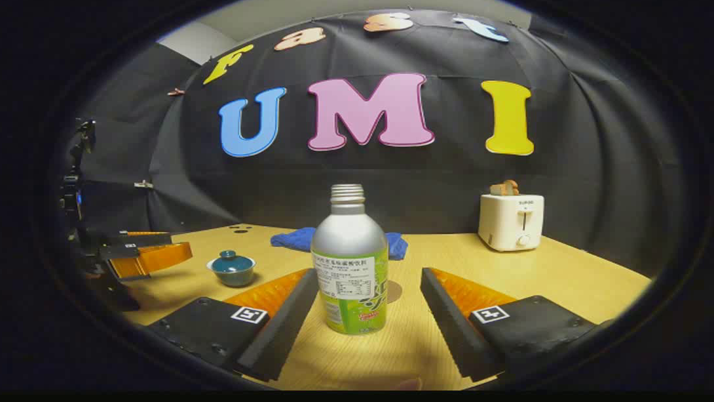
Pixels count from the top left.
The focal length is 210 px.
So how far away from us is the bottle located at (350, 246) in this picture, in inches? Estimated at 5.9in.
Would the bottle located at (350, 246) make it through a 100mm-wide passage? Yes
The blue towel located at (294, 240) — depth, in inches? About 18.6in.
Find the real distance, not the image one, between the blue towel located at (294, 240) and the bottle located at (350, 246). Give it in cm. Straight line: 37.5cm.
